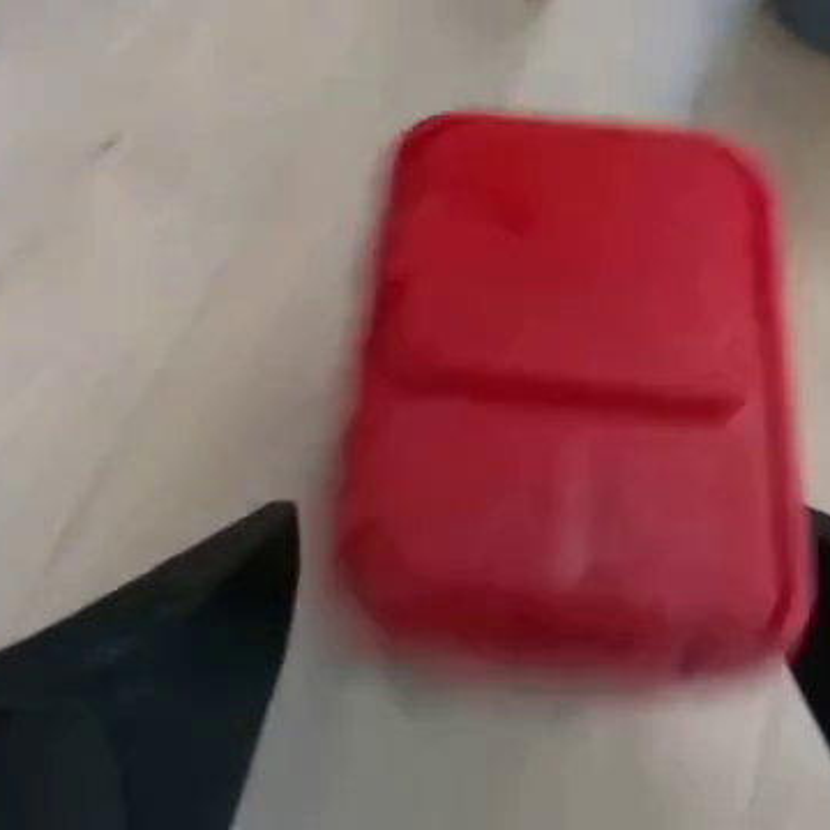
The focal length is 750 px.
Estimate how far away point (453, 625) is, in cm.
6.9
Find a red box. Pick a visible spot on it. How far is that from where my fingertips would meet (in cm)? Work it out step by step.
Where the fingertips would meet: at (522, 547), depth ≈ 10.9 cm
Red box: at (575, 519), depth ≈ 7.0 cm
Forward = object depth - fingertip depth = 7.0 - 10.9 = -3.9 cm
Right of the fingertips ≈ 0.1 cm
Down from the fingertips ≈ -0.9 cm
Straight-line distance = √(forward² + right² + down²) = √((-3.9)² + 0.1² + (-0.9)²) = 4.0 cm
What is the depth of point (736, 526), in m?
0.071
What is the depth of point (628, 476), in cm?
7.2
